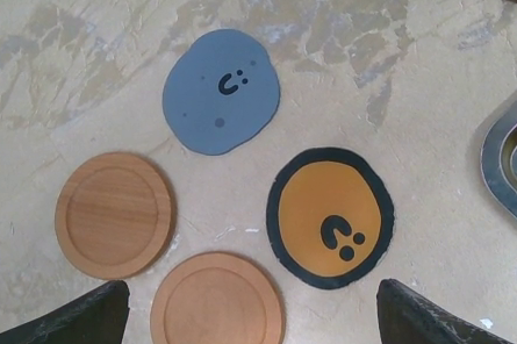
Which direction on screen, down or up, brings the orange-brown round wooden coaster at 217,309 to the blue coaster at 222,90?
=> up
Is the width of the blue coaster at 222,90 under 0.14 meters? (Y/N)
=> Y
